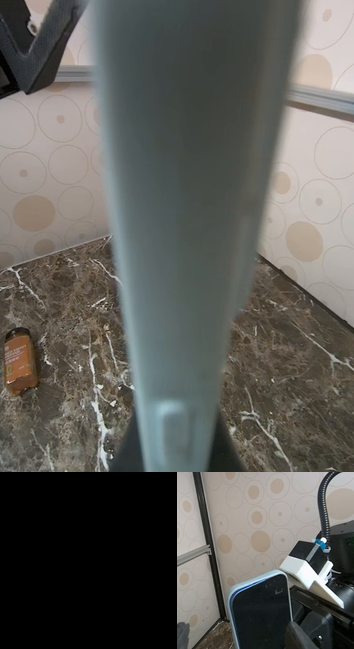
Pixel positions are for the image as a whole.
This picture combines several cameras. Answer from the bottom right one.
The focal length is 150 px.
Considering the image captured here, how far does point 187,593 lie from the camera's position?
2.447 ft

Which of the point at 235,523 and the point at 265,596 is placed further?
the point at 235,523

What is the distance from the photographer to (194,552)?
0.75 meters

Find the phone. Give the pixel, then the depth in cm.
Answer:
(261,619), 17.6 cm

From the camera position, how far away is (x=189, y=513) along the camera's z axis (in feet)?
2.41

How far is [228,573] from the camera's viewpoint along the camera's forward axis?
904 millimetres

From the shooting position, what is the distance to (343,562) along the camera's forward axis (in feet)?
0.83

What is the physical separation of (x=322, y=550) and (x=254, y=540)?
0.60 metres

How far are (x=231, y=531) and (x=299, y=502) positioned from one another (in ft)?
1.21

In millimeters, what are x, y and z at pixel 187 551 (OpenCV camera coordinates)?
(-409, -43, 732)

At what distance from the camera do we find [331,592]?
213mm

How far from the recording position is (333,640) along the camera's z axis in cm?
22.3

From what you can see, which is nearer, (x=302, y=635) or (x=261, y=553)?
(x=302, y=635)

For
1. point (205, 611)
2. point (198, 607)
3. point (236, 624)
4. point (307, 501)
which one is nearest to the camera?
point (236, 624)

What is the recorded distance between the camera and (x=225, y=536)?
2.720 feet

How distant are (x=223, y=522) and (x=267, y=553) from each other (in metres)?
0.29

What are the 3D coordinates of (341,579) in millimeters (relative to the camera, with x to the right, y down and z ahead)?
(114, 25, 270)

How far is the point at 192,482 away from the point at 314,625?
2.801 ft
